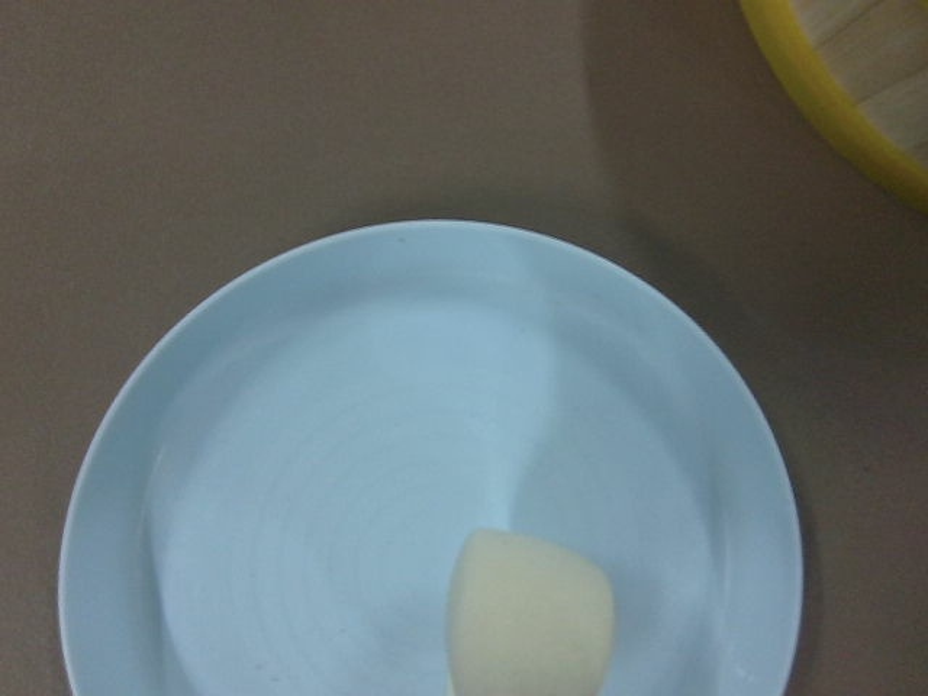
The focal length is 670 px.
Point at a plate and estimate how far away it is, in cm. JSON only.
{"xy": [363, 434], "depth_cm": 18.3}
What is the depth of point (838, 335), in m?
0.192
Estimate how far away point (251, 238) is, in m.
0.184
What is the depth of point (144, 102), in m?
0.181
